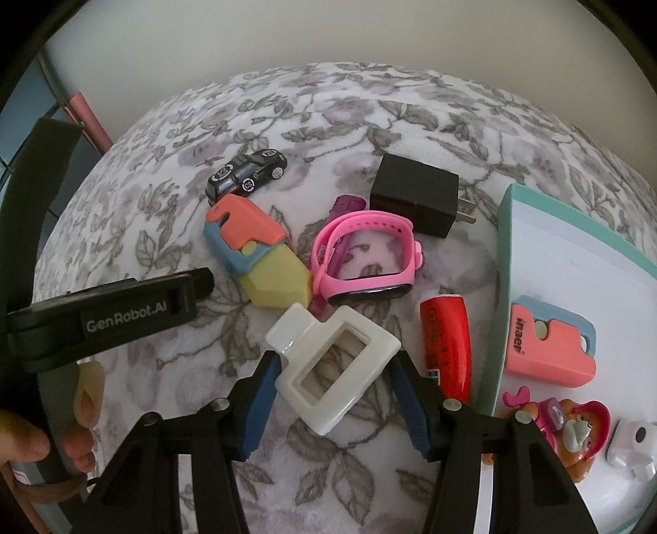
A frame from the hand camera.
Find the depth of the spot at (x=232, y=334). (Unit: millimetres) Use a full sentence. From the viewpoint of this photo, the spot at (x=232, y=334) is 144 millimetres away.
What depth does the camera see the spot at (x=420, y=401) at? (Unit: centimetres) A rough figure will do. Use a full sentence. The camera is separated from the spot at (x=420, y=401) by 8 centimetres.
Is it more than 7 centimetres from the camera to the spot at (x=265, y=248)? yes
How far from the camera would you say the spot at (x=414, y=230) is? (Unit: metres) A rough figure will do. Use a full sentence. The spot at (x=414, y=230) sits 0.15 metres from the camera.
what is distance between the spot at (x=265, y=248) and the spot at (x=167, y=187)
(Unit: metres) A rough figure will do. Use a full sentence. A string stretched from the spot at (x=265, y=248) to the spot at (x=167, y=187) would measure 0.19 metres.
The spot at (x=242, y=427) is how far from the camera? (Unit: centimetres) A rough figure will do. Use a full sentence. The estimated depth of the spot at (x=242, y=427) from the camera is 7 centimetres.
